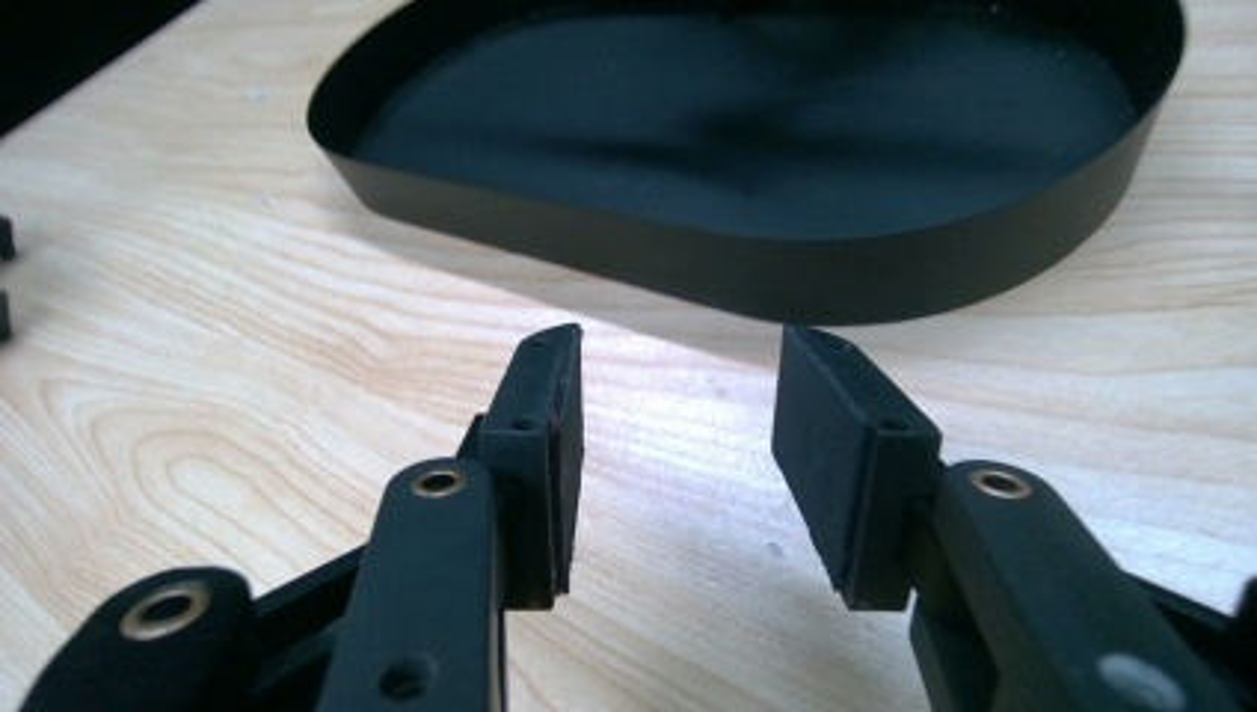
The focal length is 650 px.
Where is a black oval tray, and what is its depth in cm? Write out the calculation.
Pixel: (796, 161)
Endpoints: (333, 161), (1133, 161)
Span in pixels = 1133 - 333 = 800 px
Real span: about 23.5 cm
Depth = focal length * real span / span in pixels = 650 * 23.5 / 800 = 19.1 cm
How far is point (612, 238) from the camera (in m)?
0.173
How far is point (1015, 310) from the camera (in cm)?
15.0
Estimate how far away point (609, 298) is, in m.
0.188
